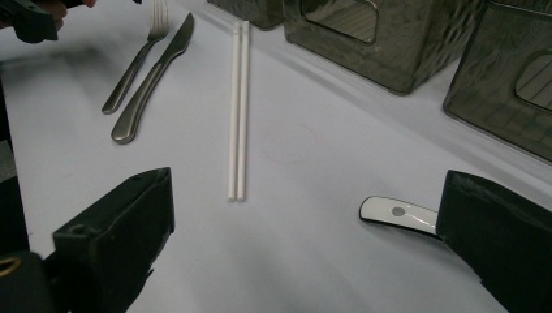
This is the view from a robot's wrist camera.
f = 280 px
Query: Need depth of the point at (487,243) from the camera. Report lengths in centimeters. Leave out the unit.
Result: 7.3
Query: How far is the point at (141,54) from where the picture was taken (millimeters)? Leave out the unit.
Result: 312
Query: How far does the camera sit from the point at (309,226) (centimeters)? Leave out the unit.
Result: 15.9
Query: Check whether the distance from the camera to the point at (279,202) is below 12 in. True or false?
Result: True.
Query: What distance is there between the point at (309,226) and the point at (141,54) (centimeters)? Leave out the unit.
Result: 27.4
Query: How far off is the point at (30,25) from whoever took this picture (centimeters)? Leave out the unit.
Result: 19.9
